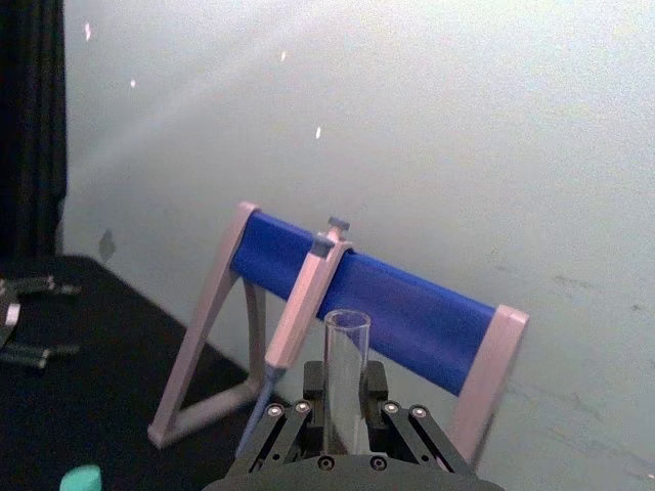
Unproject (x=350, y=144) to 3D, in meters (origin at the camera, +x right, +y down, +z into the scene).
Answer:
(0.029, -0.117, 0.468)

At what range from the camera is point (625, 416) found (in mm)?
335

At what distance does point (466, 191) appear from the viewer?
1.294 ft

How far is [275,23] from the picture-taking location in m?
0.52

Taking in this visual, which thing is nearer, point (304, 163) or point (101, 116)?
point (304, 163)

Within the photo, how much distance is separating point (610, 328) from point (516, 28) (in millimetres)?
274

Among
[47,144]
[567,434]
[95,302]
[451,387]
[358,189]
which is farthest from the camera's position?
[47,144]

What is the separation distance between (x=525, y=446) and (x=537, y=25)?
38.6cm

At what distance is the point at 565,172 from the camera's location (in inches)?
13.52

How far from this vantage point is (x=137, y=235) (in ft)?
2.49

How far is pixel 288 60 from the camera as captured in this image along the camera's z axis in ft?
1.68

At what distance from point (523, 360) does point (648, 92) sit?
245mm

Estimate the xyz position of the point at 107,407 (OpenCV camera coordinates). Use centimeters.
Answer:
(-26.0, 19.4, 47.8)

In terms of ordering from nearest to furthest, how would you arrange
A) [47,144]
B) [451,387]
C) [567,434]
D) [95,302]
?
[451,387] < [567,434] < [95,302] < [47,144]

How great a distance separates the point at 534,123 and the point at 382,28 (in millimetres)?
192

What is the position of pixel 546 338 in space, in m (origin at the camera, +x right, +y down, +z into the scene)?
(0.201, 0.084, 0.364)

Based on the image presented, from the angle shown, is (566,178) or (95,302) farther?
(95,302)

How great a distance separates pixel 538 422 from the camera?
37.4cm

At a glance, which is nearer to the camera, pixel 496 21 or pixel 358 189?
pixel 496 21

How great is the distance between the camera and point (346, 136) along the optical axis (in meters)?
0.47

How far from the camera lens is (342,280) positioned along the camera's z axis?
35.1cm

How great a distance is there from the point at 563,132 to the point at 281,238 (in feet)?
0.88

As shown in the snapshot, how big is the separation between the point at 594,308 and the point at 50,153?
39.95 inches
